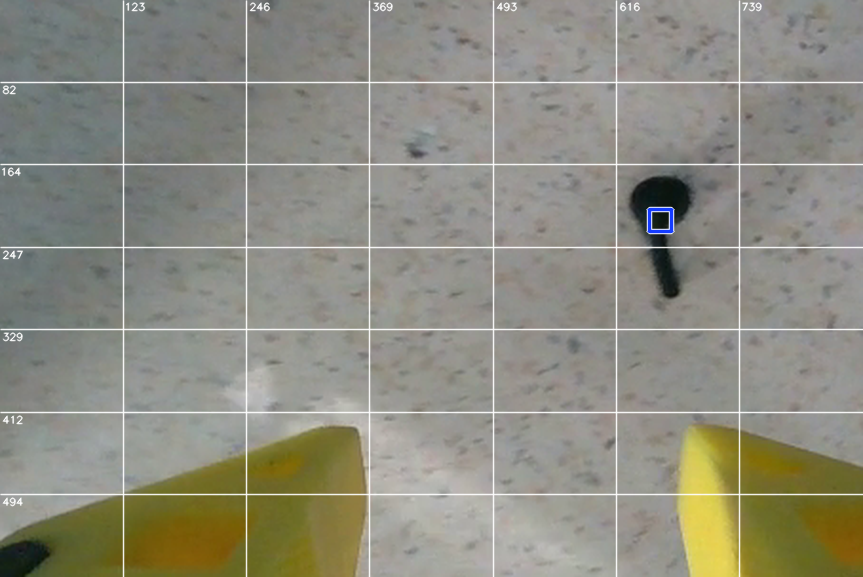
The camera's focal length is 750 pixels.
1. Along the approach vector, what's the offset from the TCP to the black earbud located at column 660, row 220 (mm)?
105
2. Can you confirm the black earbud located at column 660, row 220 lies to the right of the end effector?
yes
